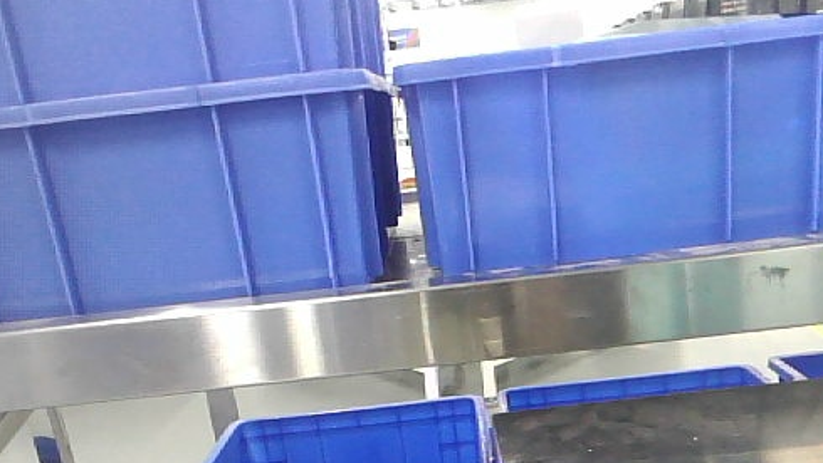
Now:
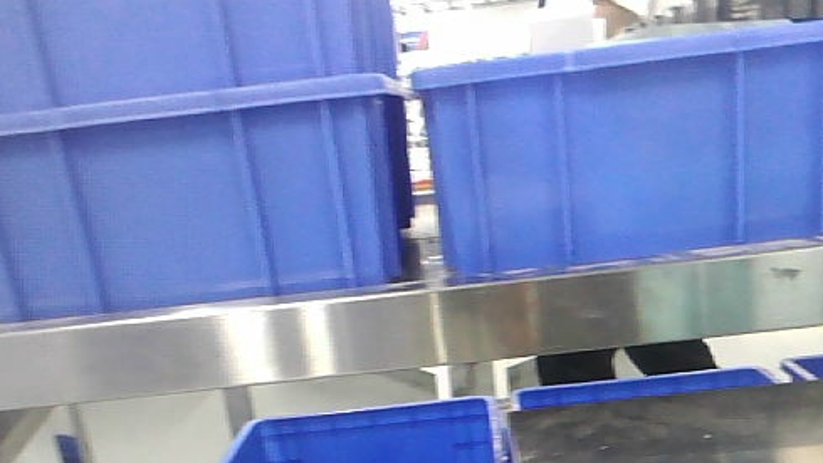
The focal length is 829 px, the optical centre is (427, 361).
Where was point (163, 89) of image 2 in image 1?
[140, 84]
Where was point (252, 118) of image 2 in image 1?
[232, 114]
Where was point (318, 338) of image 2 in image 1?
[304, 338]
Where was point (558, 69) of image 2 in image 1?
[544, 64]
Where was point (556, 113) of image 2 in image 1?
[543, 109]
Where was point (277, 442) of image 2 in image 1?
[261, 443]
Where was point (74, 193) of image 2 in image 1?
[48, 191]
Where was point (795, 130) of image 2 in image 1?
[783, 127]
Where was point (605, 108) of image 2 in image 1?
[591, 104]
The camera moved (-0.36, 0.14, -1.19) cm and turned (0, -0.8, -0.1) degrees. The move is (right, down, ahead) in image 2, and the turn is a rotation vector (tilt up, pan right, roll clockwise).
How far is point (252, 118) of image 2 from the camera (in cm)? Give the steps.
Match in image 1: (232, 114)
Lens distortion: small
With the camera's turn undone = (232, 114) rotated by (0, 0.8, 0.1) degrees = (245, 114)
Parallax in x = 245 - 252 = -7 px, too small to triangulate
Depth by eye ≈ 60.7 cm
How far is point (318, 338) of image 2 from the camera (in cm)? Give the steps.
Match in image 1: (304, 338)
Lens distortion: small
With the camera's turn undone = (304, 338) rotated by (0, 0.8, 0.1) degrees = (316, 338)
Parallax in x = 316 - 318 = -2 px, too small to triangulate
Depth by eye ≈ 60.3 cm
